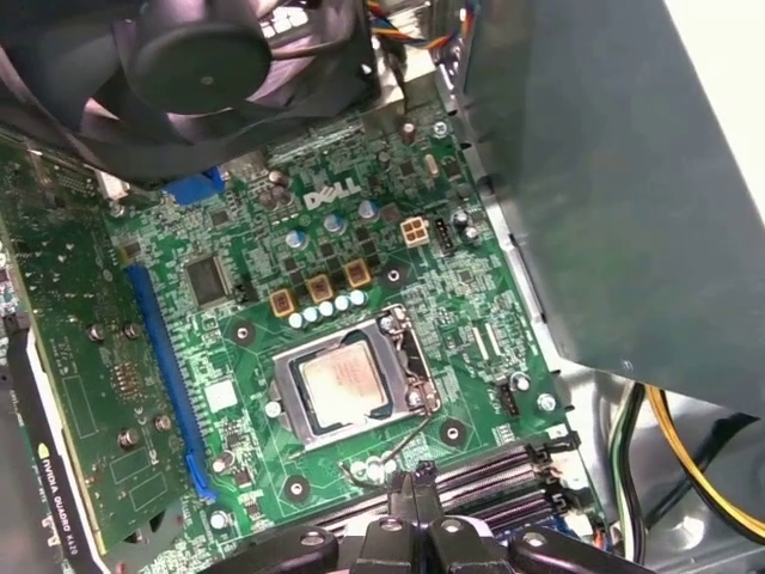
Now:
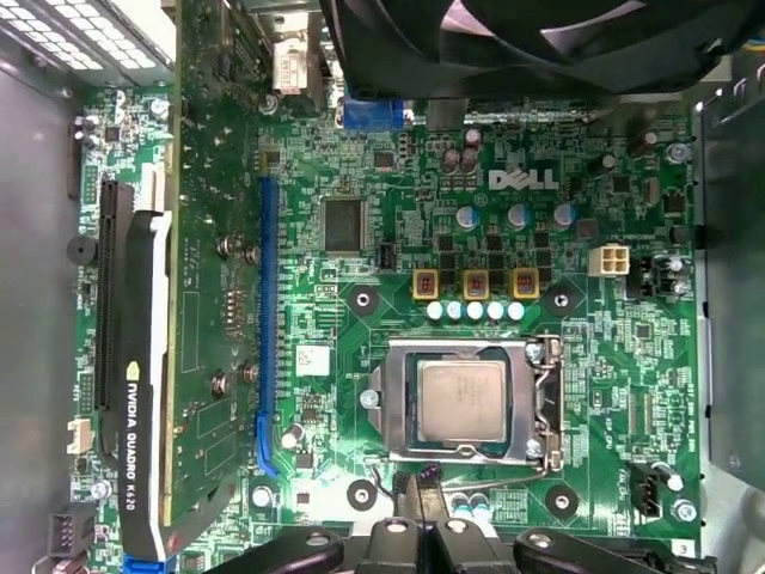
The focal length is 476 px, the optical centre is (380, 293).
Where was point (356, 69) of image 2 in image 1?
[129, 175]
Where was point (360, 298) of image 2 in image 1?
[240, 332]
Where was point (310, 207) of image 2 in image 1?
[176, 276]
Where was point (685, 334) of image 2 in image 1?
[498, 265]
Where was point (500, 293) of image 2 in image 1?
[345, 287]
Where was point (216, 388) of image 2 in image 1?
[125, 442]
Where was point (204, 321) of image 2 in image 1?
[94, 394]
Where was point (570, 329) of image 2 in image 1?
[409, 295]
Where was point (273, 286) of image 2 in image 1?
[168, 349]
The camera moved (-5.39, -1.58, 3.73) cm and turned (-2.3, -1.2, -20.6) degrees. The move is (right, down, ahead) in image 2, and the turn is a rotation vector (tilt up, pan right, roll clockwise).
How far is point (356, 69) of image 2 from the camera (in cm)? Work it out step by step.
In image 1: (129, 175)
Lens distortion: small
Without the rotation = (129, 175) rotated by (2.3, 1.2, 20.6) degrees = (199, 76)
Disparity in x = 199 - 356 = -157 px
Pixels from centre = 199 - 380 = -181 px
Depth = (focal length * move right - pixels from centre * move ahead) / disparity = (476 * (-5.39) - (-181) * 3.73) / (-157) = (-2565.64 - (-675.13)) / (-157) = -1890.51 / (-157) = 12.0 cm
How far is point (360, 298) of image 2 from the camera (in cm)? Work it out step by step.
In image 1: (240, 332)
Lens distortion: small
Without the rotation = (240, 332) rotated by (2.3, 1.2, 20.6) degrees = (249, 263)
Disparity in x = 249 - 360 = -111 px
Pixels from centre = 249 - 380 = -131 px
Depth = (focal length * move right - pixels from centre * move ahead) / disparity = (476 * (-5.39) - (-131) * 3.73) / (-111) = (-2565.64 - (-488.63)) / (-111) = -2077.01 / (-111) = 18.7 cm
